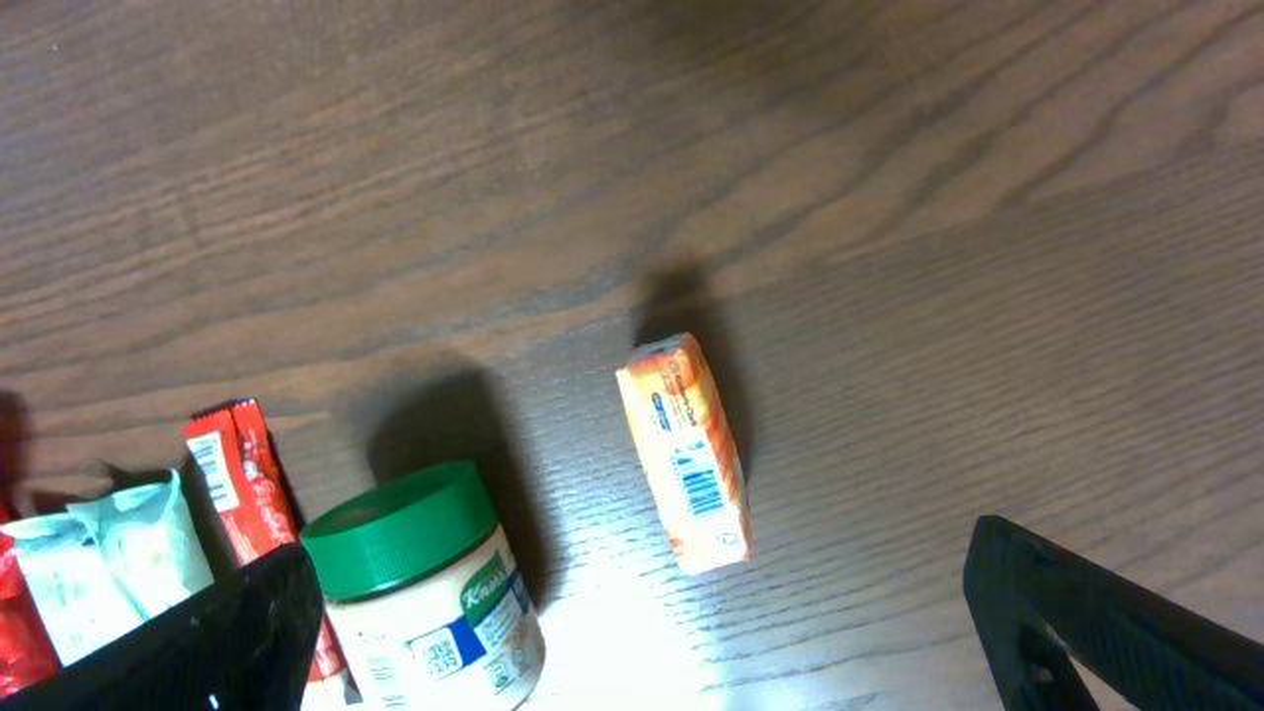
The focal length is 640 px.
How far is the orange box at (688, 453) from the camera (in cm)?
21.3
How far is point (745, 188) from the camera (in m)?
0.249
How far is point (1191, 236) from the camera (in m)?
0.240
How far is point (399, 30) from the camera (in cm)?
25.0
